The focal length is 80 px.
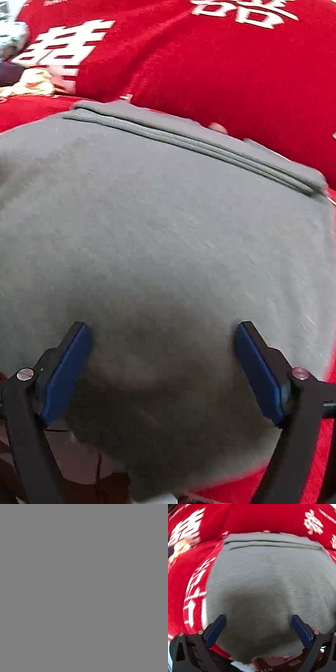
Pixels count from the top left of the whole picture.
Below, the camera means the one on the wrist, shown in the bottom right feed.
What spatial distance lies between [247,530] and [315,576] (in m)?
0.423

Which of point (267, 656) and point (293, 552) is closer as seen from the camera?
point (267, 656)

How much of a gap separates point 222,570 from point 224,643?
0.470 feet

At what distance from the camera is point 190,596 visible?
0.485ft

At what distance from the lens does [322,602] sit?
0.364ft

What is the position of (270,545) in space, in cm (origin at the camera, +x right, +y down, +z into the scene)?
(5.2, -12.9, 21.3)

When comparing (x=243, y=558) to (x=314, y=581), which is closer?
(x=314, y=581)

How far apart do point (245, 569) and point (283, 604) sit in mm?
102

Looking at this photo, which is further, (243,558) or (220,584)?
(243,558)

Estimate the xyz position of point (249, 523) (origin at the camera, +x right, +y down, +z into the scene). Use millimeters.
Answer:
(-20, -358, 338)

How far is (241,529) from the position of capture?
1.196 feet

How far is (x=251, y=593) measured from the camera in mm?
134

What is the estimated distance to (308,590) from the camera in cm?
12.8

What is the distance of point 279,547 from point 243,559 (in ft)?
0.385

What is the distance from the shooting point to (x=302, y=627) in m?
0.069

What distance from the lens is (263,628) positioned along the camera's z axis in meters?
0.104

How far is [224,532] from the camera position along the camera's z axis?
375 millimetres
